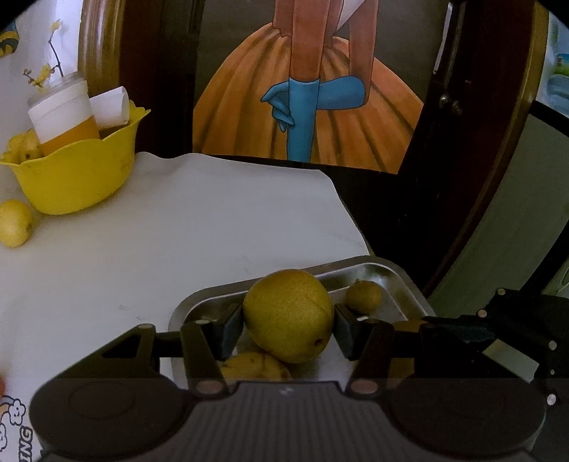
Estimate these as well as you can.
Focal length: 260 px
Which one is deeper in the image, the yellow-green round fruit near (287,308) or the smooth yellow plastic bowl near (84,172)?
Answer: smooth yellow plastic bowl
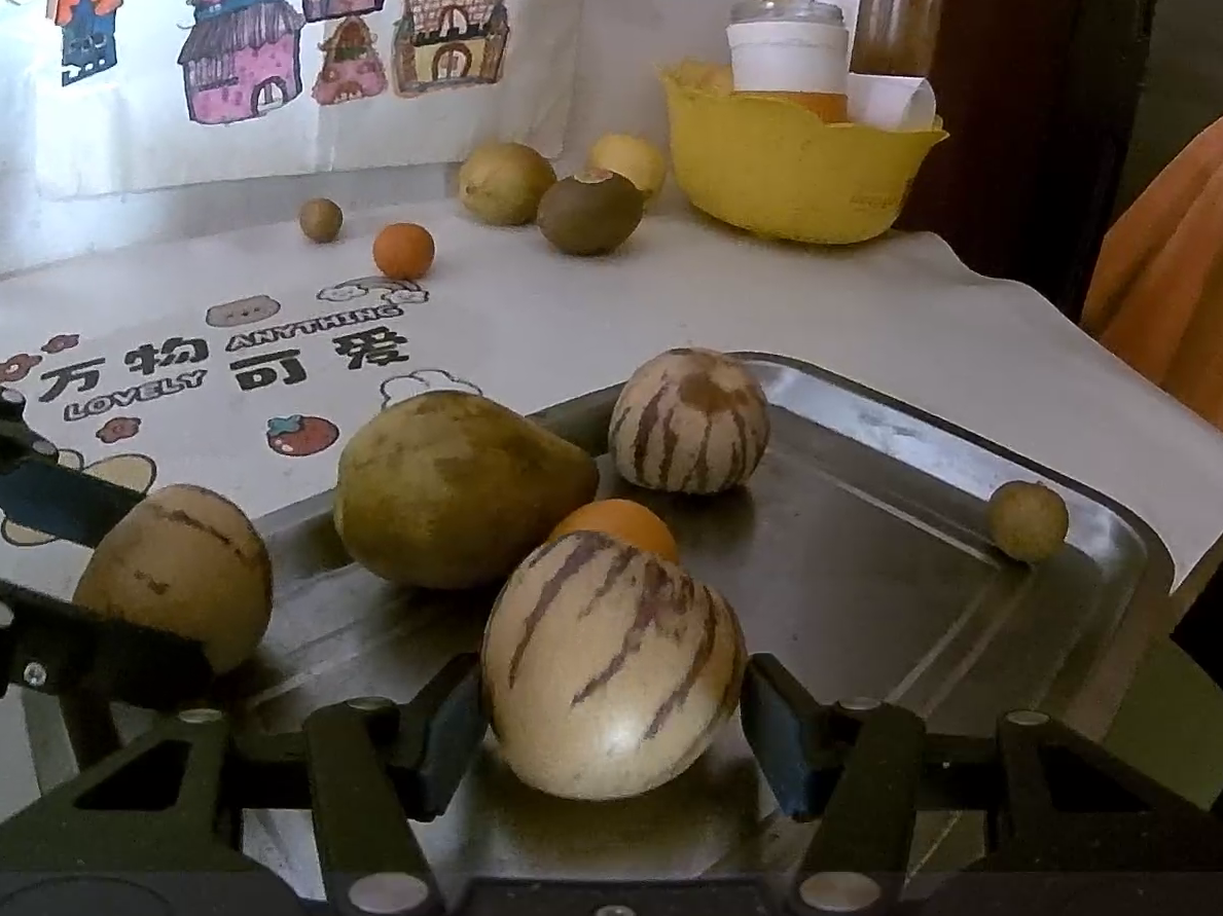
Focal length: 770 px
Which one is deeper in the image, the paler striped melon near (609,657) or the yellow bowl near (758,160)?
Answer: yellow bowl
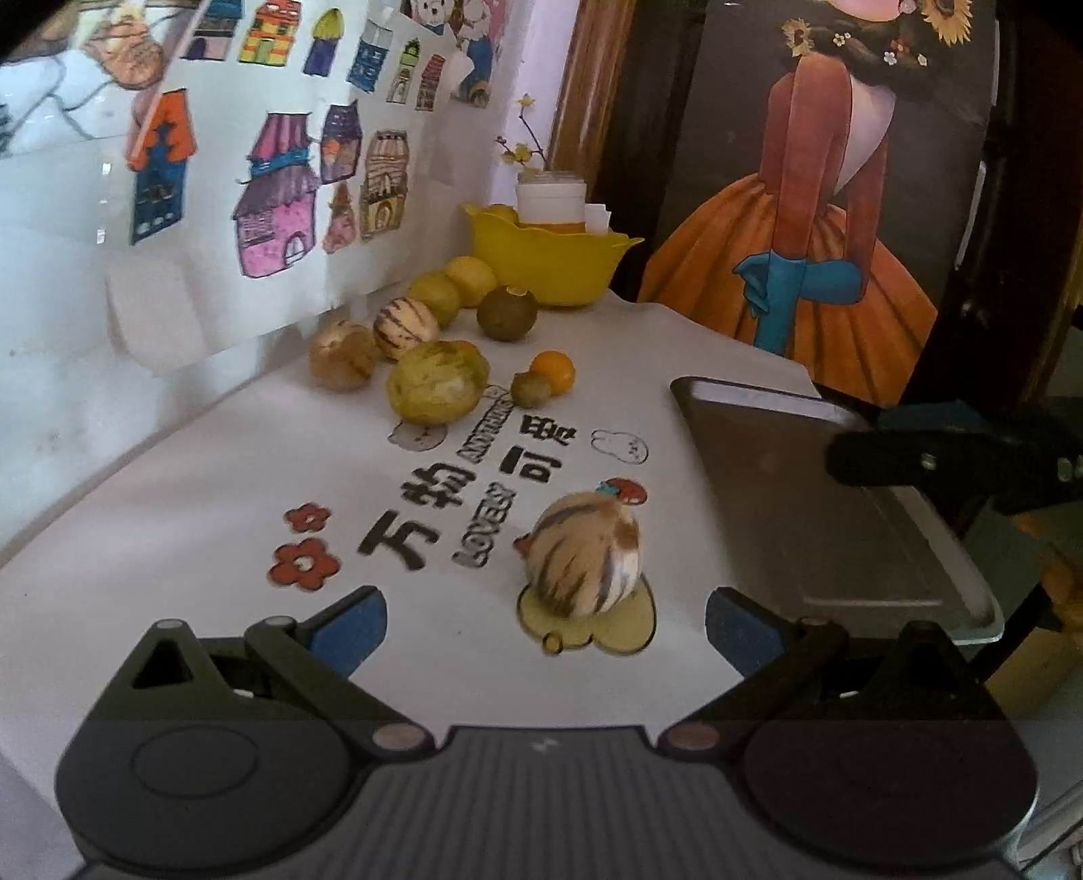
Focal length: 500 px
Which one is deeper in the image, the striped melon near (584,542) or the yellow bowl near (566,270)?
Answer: yellow bowl
